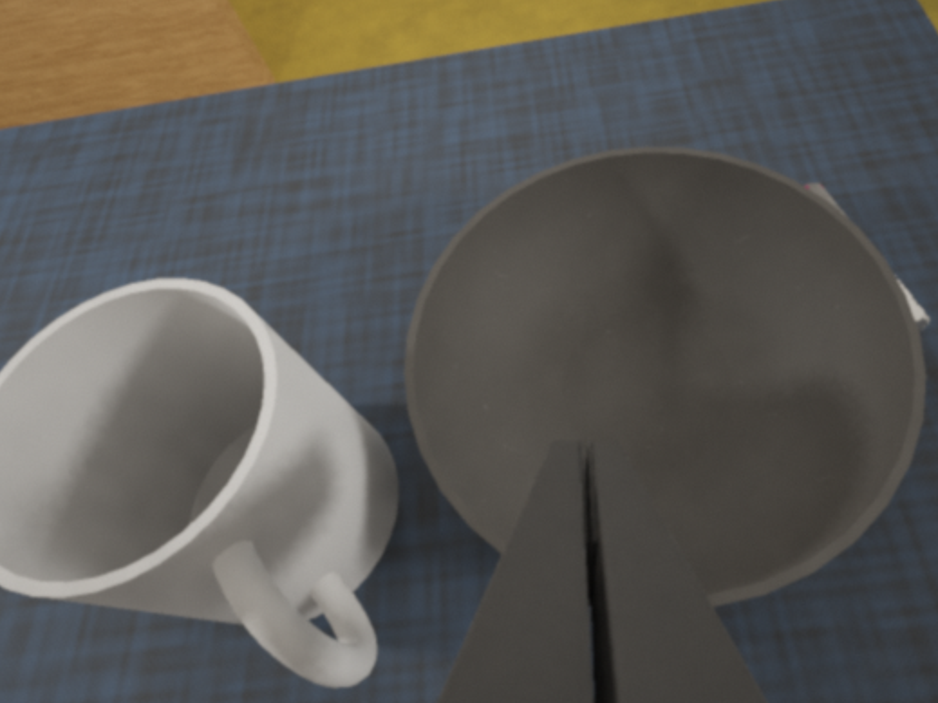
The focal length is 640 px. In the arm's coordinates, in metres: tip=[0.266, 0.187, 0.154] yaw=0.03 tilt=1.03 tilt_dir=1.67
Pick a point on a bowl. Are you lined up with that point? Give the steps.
Bowl: pixel (673, 358)
Going straight down, the gripper lands at: (598, 539)
Offset right in the picture ≈ 0.029 m
Offset up in the picture ≈ 0.070 m
Picture right, in the arm's axes = (cos(yaw), sin(yaw)) = (cos(0.03), sin(0.03)) = (1.000, 0.030)
Picture up, in the arm's axes = (-sin(yaw), cos(yaw)) = (-0.030, 1.000)
Move = offset right × picture right + offset up × picture up = 0.029 × (1.000, 0.030) + 0.070 × (-0.030, 1.000) = (0.027, 0.071) m
Goal = tip + move = (0.266, 0.187) + (0.027, 0.071) = (0.293, 0.258) m
Distance to move = √(0.027² + 0.071²) = 0.076 m
Lined up (within 0.02 m)? 0.076 ≥ 0.02, so no
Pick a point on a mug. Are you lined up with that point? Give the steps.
Mug: pixel (158, 452)
Going straight down, the gripper lands at: (598, 539)
Offset right in the picture ≈ -0.152 m
Offset up in the picture ≈ 0.026 m
Picture right, in the arm's axes = (cos(yaw), sin(yaw)) = (cos(0.03), sin(0.03)) = (1.000, 0.030)
Picture up, in the arm's axes = (-sin(yaw), cos(yaw)) = (-0.030, 1.000)
Move = offset right × picture right + offset up × picture up = -0.152 × (1.000, 0.030) + 0.026 × (-0.030, 1.000) = (-0.153, 0.021) m
Goal = tip + move = (0.266, 0.187) + (-0.153, 0.021) = (0.113, 0.208) m
Distance to move = √((-0.153)² + 0.021²) = 0.154 m
Lined up (within 0.02 m)? 0.154 ≥ 0.02, so no
